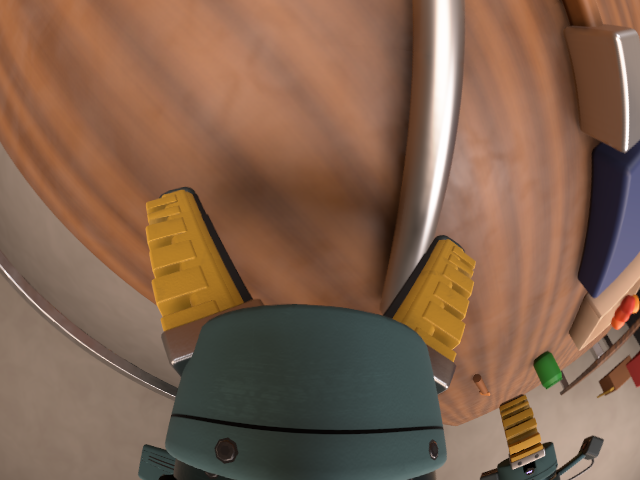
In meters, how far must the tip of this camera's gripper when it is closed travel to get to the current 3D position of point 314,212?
0.04

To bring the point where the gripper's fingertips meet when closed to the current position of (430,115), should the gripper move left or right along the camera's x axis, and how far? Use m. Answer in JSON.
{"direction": "right", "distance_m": 0.053}

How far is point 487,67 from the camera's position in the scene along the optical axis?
0.320 ft

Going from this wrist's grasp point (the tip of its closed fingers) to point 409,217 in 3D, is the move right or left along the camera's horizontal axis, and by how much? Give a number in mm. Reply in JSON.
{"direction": "right", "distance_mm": 52}

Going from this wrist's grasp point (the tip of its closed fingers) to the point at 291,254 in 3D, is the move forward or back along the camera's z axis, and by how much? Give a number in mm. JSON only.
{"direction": "forward", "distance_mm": 54}

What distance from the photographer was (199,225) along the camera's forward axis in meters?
0.08

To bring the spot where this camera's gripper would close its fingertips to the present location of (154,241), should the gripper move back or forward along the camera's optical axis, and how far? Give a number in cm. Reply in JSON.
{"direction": "back", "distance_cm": 4.8}

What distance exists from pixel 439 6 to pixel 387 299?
0.18 meters

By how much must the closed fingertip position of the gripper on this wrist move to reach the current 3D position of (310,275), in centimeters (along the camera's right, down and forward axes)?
(-0.5, 2.8, 6.7)

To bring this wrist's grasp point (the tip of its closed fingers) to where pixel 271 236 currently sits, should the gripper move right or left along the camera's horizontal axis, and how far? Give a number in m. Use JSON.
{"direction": "left", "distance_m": 0.030}

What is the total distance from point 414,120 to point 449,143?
0.067 ft

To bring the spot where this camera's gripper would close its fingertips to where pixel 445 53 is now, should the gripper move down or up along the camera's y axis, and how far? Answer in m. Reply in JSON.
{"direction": "up", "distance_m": 0.079}

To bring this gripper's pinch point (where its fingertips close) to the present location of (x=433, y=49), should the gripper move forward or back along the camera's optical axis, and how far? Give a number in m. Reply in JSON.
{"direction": "back", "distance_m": 0.039}

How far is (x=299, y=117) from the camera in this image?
0.390 ft

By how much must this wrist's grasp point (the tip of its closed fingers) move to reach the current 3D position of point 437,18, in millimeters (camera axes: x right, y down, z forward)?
(53, -94, -49)

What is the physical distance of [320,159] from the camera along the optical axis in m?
0.13

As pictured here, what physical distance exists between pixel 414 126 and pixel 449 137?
0.71 inches

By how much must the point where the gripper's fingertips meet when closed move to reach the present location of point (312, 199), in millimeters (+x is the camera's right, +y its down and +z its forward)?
(-3, -22, 30)

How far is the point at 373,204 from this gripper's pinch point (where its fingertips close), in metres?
0.05

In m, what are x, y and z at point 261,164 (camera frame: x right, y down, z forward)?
(-0.033, -0.042, 0.133)
